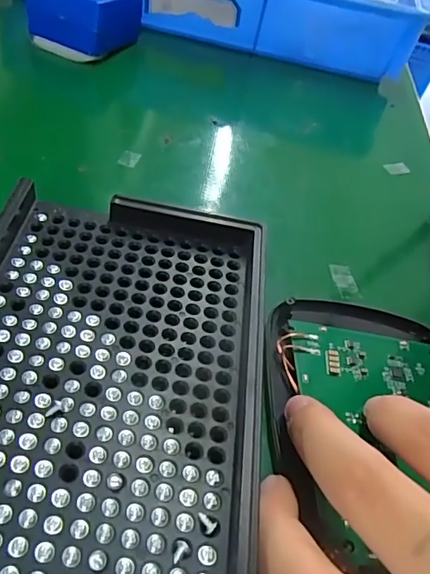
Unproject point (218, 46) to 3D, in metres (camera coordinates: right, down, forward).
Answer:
(0.001, -0.162, 0.338)

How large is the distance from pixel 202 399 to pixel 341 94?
0.275 metres

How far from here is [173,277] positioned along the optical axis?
0.167 metres

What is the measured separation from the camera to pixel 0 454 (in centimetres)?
11.6

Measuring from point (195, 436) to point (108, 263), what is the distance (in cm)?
6.8

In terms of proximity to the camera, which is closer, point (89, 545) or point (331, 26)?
point (89, 545)

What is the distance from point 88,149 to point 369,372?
248 millimetres

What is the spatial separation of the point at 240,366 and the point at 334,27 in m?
0.258

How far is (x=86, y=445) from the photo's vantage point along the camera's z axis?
0.401ft

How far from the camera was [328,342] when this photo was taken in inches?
6.78

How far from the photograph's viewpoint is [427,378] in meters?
0.169

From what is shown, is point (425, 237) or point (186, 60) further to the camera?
point (186, 60)

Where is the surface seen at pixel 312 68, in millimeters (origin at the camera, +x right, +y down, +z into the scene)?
(64, -146, 340)

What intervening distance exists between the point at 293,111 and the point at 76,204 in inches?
6.59

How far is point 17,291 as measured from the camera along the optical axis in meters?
0.151

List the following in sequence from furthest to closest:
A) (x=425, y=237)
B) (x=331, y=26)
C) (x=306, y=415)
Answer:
1. (x=331, y=26)
2. (x=425, y=237)
3. (x=306, y=415)

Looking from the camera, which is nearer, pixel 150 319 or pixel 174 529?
pixel 174 529

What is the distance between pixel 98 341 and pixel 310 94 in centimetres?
26.6

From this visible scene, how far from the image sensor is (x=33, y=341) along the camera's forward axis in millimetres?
139

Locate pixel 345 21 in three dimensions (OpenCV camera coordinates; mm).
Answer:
(79, -162, 313)

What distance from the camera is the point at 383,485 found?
10.8 cm

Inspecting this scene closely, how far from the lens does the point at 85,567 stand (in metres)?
0.104

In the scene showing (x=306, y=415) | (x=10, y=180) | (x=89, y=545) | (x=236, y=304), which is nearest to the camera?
(x=89, y=545)
